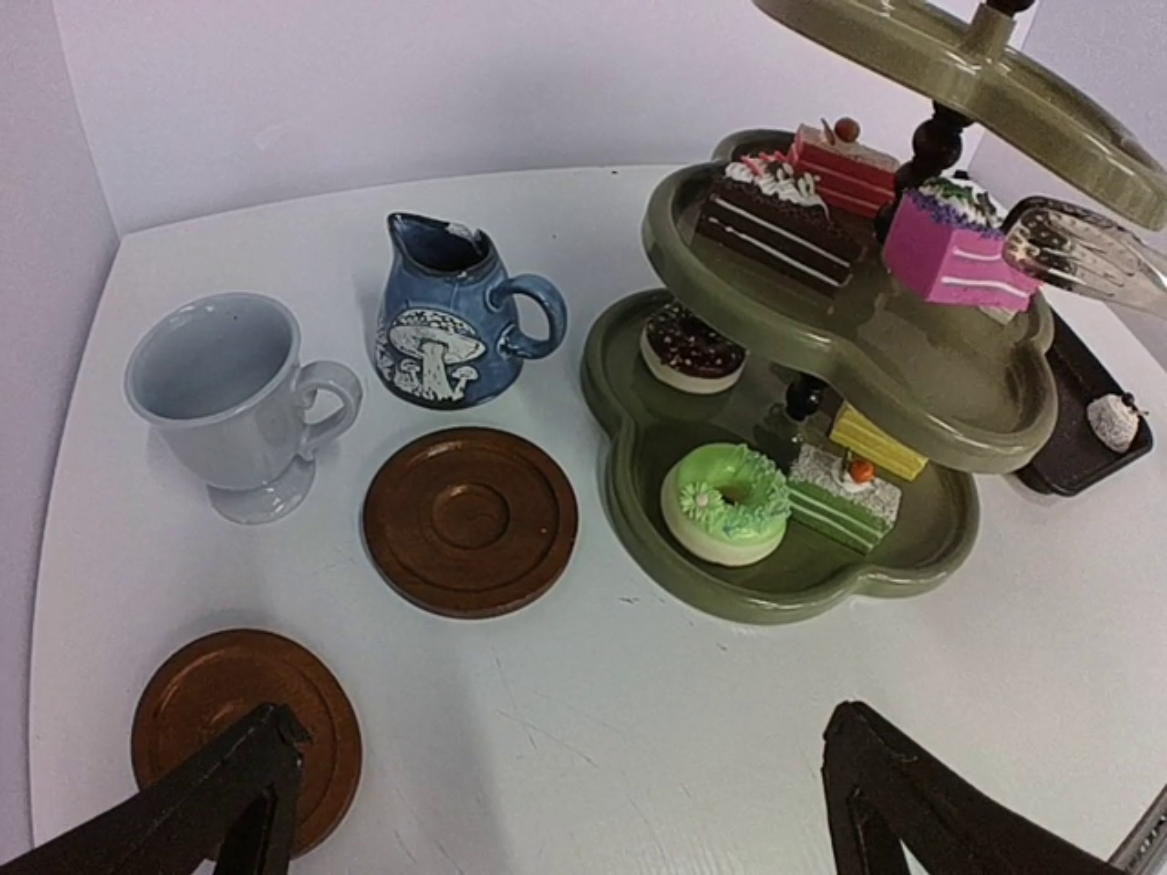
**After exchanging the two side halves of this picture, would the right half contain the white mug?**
Yes.

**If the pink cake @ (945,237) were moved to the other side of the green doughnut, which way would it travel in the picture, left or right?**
Left.

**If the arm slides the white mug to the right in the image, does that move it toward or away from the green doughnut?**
Toward.

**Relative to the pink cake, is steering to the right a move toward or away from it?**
Toward.

